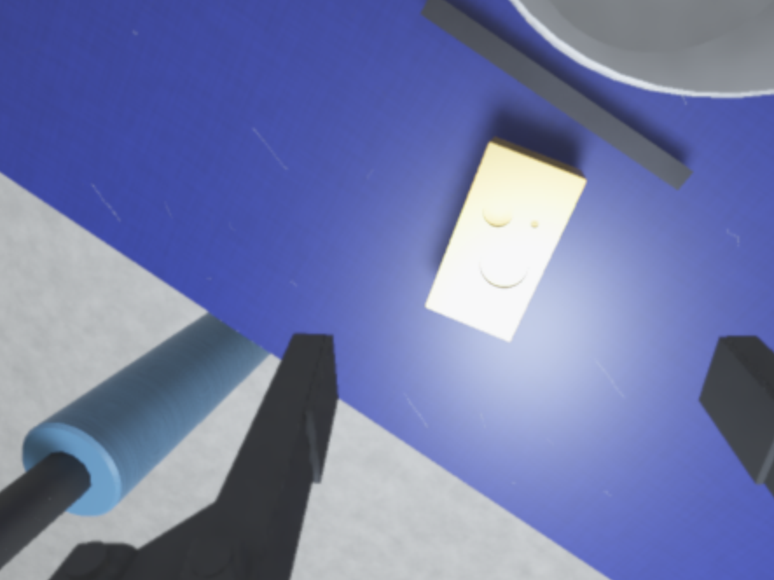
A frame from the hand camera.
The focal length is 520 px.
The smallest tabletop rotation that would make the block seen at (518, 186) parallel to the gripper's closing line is 71°.
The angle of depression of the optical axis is 64°.
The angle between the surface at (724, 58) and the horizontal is 76°.
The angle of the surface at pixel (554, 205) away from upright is 90°.
